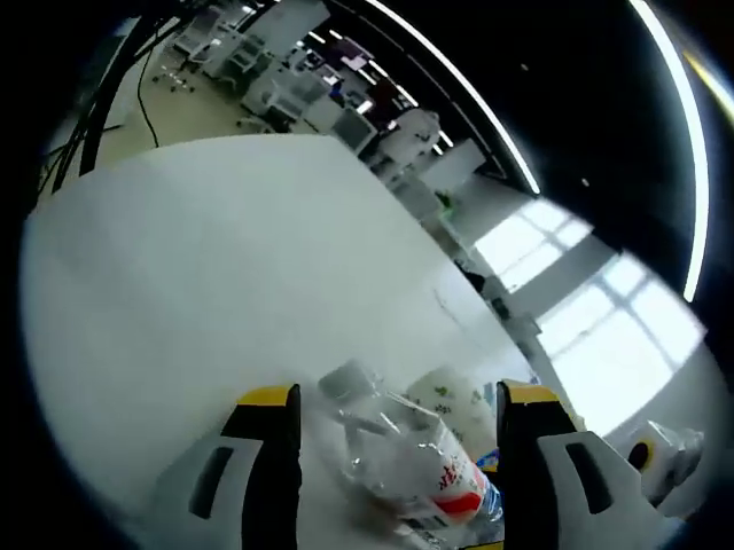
What is the direct line distance between point (225, 142) and point (398, 135)?
Options: 16ft | 8ft
8ft
Is the distance from the camera to point (492, 270) greater than the distance to point (225, 142)?
Options: Yes | No
Yes
Please tell me the depth of point (398, 135) as seen from the camera.
Options: 13ft | 7ft
7ft
